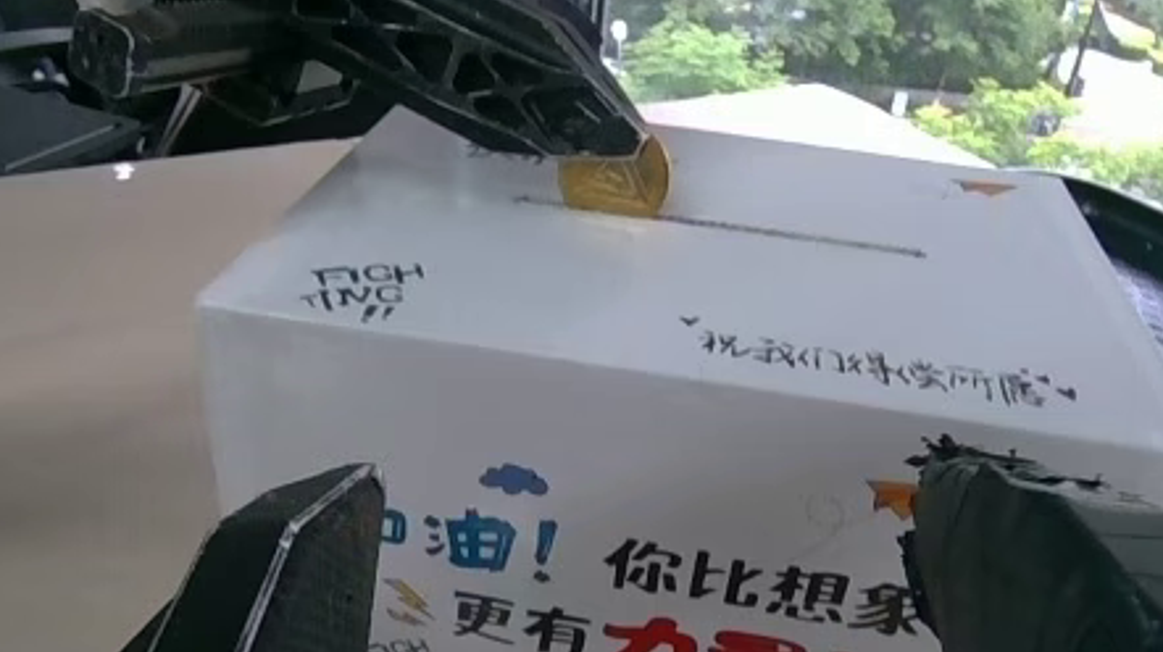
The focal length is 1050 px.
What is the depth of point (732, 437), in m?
0.16
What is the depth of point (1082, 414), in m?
0.16
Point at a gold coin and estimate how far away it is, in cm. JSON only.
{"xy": [617, 180], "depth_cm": 21.3}
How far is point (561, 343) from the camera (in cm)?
16.6
